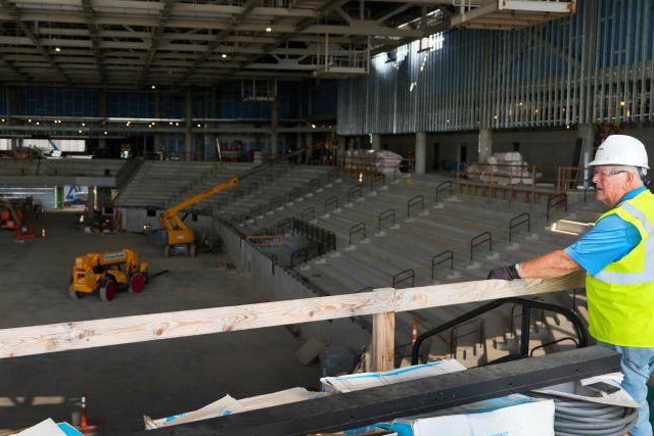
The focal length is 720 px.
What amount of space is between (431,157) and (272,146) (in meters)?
18.1

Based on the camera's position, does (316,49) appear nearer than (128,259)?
No

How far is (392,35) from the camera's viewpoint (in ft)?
97.1

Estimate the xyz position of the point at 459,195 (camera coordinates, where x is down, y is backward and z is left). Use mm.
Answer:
(-794, -25700, -4666)

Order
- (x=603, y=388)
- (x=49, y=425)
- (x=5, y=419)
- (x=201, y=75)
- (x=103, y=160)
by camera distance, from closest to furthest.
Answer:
(x=49, y=425) < (x=603, y=388) < (x=5, y=419) < (x=201, y=75) < (x=103, y=160)

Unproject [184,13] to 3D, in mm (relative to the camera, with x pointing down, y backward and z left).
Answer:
(-7477, -26369, 5219)

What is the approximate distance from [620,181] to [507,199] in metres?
19.0

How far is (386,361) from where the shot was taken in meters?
4.24

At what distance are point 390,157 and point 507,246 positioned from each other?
1604 cm

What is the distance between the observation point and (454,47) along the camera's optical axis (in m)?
31.4

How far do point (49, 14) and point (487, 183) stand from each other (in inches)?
665

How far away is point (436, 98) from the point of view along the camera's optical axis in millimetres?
33002

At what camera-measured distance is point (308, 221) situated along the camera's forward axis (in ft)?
106

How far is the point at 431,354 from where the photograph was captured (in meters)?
13.7

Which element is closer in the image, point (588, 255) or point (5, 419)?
point (588, 255)

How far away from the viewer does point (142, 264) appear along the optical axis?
25579 mm

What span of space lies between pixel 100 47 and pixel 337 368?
79.5 ft

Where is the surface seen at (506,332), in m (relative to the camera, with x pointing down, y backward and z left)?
(2.16, -13.76, -3.38)

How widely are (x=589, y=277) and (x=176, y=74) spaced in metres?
45.3

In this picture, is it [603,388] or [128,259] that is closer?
[603,388]

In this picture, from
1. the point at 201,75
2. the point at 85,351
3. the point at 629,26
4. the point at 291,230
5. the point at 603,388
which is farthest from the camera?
the point at 201,75

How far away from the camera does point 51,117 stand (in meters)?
59.4

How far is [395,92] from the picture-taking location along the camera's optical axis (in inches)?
1499
